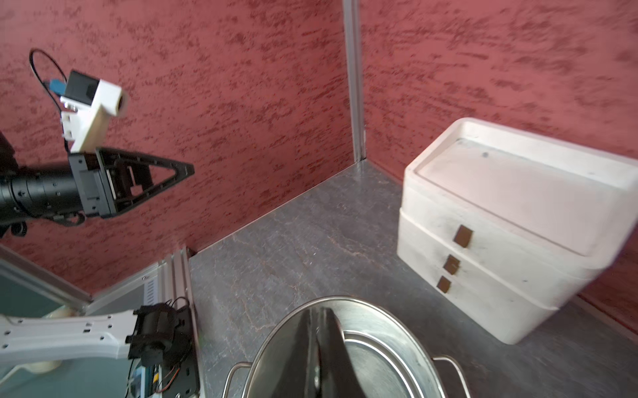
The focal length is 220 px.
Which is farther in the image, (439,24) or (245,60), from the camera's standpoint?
(245,60)

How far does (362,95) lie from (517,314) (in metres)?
0.675

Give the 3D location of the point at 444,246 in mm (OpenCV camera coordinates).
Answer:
(243, 91, 420)

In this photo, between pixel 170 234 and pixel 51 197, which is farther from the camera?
pixel 170 234

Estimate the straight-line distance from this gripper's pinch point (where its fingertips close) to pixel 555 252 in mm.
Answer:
351

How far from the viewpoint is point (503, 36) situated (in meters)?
0.386

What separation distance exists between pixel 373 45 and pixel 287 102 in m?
0.293

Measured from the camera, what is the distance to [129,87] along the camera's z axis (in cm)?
48.9

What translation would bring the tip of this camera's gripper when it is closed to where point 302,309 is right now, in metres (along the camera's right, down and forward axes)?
(-0.021, 0.127, 0.275)

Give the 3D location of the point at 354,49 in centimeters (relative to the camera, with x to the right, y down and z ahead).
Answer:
(12.2, -41.8, 68.7)

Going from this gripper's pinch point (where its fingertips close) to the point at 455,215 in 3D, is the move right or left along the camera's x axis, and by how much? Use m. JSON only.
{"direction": "right", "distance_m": 0.233}

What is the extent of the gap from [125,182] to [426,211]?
0.453 meters

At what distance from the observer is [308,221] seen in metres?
0.725

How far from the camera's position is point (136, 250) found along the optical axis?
2.201 feet

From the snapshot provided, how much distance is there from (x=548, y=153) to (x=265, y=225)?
2.270 ft

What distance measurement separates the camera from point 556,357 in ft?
1.295

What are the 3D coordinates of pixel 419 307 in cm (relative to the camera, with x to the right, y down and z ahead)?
(23.1, 23.2, 49.3)

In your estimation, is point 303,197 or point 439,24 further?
point 303,197

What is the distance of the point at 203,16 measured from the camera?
1.625ft

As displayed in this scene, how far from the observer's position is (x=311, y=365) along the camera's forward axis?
7.2 cm

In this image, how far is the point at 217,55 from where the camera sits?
542mm

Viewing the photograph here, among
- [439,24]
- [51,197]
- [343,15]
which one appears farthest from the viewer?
[343,15]

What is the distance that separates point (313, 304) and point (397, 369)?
0.692ft

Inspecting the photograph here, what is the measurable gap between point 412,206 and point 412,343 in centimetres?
23.0

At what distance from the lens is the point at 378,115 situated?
29.94 inches

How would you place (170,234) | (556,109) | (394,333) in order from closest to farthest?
(394,333), (556,109), (170,234)

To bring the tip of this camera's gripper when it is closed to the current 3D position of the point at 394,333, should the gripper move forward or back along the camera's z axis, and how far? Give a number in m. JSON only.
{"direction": "forward", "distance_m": 0.251}
